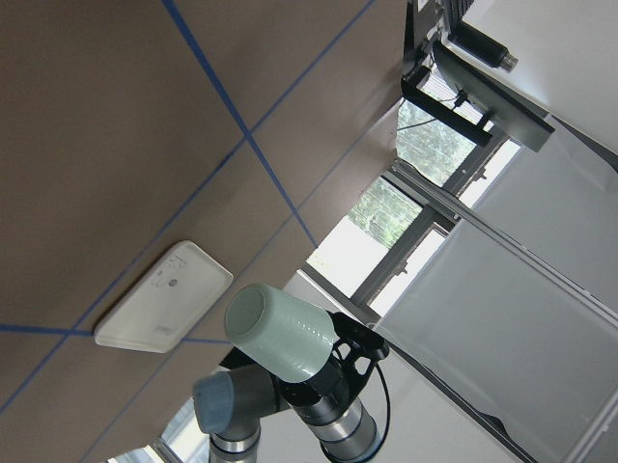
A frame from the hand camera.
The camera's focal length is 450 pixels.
1. In the actual world, the cup seen at (280, 334) is how far from the surface at (98, 50)?
[A] 30.5 cm
[B] 55.7 cm
A
2. What's the camera's distance to the cup seen at (280, 334)?
[A] 20.9 cm
[B] 71.9 cm
[C] 38.7 cm
C
3. What distance separates the surface at (455, 311) from the camera?
[A] 676.4 cm
[B] 253.7 cm
[C] 414.3 cm
B
